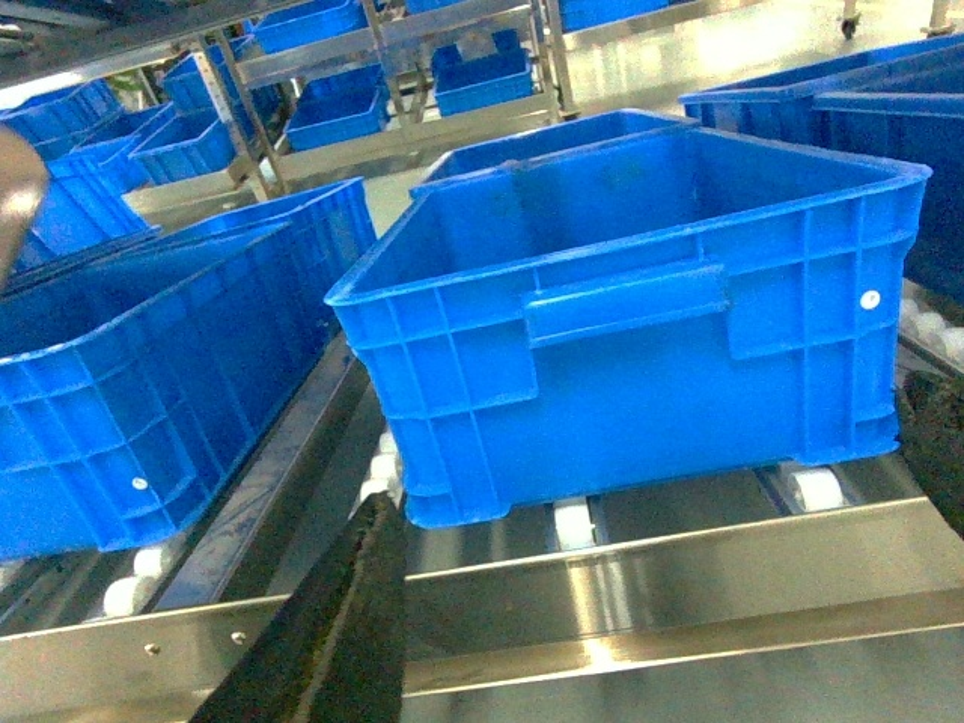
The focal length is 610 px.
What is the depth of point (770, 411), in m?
0.36
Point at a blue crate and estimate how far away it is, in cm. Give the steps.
Position in the image: (564, 324)
Edges: (363, 361), (900, 272)
Size in the image = sqrt((900 - 363)^2 + (361 - 272)^2) = 544 px
Physical size ≈ 29.8 cm
Distance from the camera = focal length * physical size / size in the image = 610 * 29.8 / 544 = 33.4 cm
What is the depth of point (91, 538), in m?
0.45
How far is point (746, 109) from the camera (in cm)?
78.9
